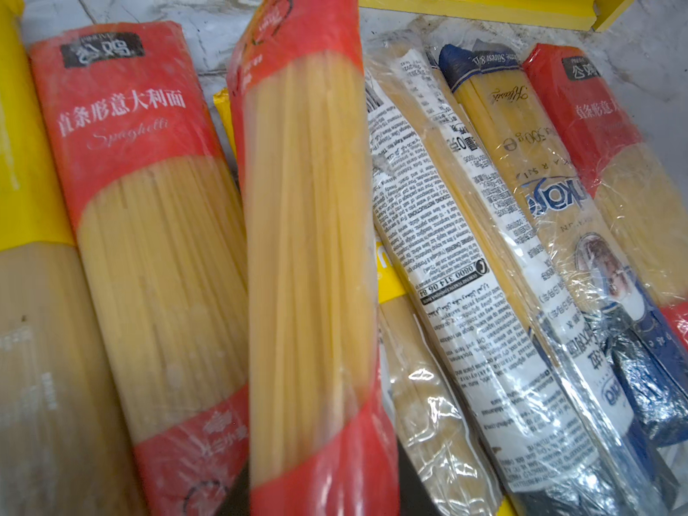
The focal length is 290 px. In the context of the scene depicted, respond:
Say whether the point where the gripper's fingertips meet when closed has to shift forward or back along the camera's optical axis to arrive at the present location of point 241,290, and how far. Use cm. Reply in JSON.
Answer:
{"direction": "forward", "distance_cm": 4.3}

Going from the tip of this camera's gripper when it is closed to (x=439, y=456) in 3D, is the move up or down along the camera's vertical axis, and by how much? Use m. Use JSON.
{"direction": "down", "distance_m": 0.028}

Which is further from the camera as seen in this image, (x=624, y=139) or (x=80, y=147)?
(x=624, y=139)

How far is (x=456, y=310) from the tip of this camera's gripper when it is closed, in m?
0.077

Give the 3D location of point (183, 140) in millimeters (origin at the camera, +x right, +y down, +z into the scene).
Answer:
(-83, -56, 149)

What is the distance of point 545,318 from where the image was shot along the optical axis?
0.137m

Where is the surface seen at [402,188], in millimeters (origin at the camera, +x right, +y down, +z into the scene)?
(28, -31, 144)

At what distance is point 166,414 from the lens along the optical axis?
11.1cm

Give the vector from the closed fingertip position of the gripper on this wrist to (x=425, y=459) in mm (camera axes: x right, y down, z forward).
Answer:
(40, 29, 35)

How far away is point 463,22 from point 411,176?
0.244 meters

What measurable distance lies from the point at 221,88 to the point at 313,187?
17.6 cm

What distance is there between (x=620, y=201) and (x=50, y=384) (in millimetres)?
352

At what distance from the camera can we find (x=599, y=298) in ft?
0.608

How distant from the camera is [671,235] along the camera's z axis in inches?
8.64

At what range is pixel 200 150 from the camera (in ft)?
0.497

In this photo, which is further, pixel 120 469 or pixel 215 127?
pixel 215 127

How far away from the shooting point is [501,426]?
125 millimetres

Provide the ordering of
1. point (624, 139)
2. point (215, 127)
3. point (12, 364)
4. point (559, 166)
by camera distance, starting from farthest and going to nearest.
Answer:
point (624, 139)
point (559, 166)
point (215, 127)
point (12, 364)

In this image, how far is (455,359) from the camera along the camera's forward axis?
0.133 m

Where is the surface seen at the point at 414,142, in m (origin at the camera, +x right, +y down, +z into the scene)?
(0.035, -0.054, 0.151)

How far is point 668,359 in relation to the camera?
0.575ft

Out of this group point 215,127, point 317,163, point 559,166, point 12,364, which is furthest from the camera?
point 559,166

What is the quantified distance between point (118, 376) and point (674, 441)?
291mm

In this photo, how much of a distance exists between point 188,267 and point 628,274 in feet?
0.866

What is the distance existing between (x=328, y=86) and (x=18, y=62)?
7.18 inches

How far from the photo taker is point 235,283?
135mm

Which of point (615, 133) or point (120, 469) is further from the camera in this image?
point (615, 133)
